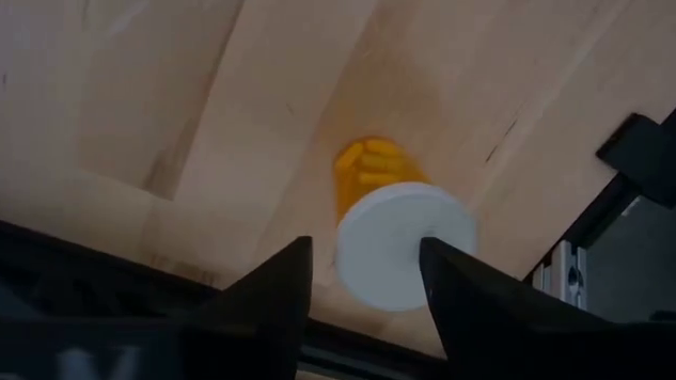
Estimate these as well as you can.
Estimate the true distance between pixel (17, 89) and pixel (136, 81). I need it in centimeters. 4.6 centimeters
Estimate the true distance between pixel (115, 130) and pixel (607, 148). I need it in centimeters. 22.0 centimeters
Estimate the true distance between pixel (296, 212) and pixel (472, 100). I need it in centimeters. 9.4 centimeters
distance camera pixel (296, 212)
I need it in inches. 6.6 inches
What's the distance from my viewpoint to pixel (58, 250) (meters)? 0.160 meters
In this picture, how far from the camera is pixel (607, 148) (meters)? 0.159 meters
